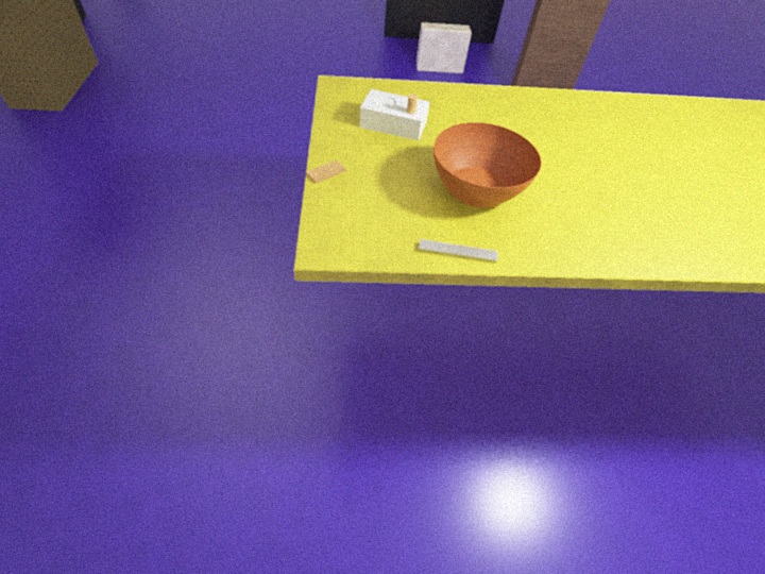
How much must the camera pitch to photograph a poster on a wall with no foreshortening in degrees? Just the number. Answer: 51
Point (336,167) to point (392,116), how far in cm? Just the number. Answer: 17
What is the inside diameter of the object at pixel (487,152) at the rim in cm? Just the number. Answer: 19
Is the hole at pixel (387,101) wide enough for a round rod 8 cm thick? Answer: no
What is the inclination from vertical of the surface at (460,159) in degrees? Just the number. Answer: 37
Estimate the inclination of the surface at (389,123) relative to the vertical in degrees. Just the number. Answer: 0
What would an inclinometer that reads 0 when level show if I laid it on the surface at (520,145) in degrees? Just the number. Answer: 76
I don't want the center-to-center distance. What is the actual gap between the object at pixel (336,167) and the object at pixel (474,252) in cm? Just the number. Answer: 22
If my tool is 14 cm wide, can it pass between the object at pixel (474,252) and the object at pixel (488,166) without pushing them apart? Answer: no
